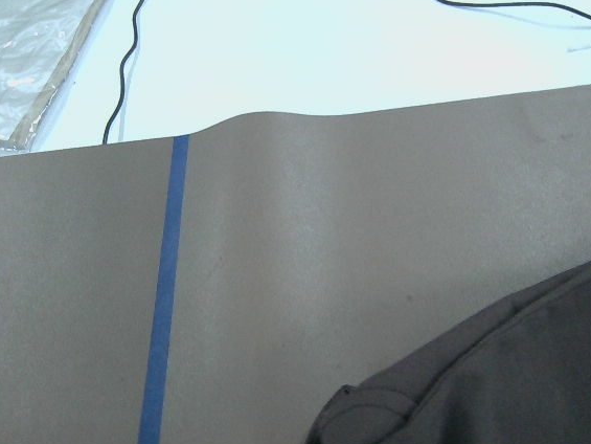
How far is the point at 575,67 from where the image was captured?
0.416m

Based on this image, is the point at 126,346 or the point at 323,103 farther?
the point at 323,103

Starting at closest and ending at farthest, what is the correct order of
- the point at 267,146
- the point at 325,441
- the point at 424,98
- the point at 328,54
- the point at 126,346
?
the point at 325,441, the point at 126,346, the point at 267,146, the point at 424,98, the point at 328,54

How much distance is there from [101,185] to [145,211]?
37mm

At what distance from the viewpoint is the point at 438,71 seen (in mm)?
436

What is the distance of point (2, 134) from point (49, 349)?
0.308 meters

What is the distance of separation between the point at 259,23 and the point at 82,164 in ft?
0.921

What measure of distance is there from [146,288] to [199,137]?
0.099 meters

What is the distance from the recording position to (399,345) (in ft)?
0.723

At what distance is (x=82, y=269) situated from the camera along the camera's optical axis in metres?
0.264

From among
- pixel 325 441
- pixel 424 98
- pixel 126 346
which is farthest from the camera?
pixel 424 98

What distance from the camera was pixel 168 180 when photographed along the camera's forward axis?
0.285m

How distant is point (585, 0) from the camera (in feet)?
1.486

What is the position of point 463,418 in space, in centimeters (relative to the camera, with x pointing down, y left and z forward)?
(8.0, -6.8, 19.8)

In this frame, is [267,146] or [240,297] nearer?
[240,297]

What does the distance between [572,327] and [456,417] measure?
0.067 metres

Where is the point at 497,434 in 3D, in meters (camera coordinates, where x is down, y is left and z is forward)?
(0.085, -0.081, 0.195)

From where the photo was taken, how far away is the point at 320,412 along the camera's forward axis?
20.8 centimetres

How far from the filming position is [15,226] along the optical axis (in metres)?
0.286

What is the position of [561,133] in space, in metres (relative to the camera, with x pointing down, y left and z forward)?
(-0.048, -0.144, 0.263)

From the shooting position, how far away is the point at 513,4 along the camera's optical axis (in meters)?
0.463

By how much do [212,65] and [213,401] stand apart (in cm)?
35.5

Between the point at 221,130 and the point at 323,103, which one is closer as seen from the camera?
the point at 221,130
